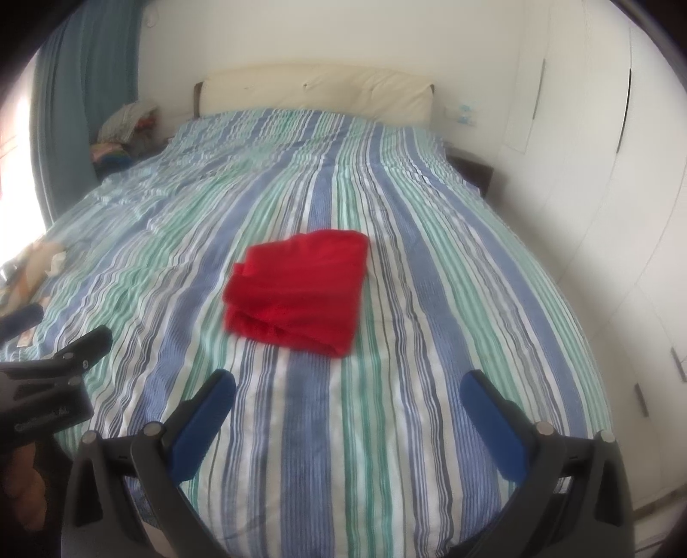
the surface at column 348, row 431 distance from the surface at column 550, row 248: 146.2 cm
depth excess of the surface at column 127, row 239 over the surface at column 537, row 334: 12.3 cm
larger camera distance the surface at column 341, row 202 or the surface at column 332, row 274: The surface at column 341, row 202
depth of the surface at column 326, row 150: 113.0 cm
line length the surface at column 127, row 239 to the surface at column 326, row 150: 96.2 cm
